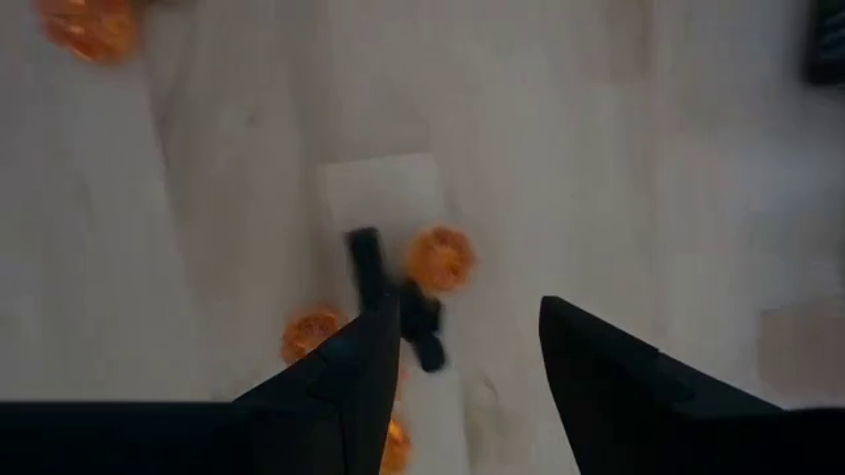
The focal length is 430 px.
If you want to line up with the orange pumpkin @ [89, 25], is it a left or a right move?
left
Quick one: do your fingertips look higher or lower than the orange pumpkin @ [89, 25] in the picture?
lower
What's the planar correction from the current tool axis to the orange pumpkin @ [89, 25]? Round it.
left: 4 in and up: 3 in
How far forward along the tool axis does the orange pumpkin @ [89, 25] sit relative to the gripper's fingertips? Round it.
2 in
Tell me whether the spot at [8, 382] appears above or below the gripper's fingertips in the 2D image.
below
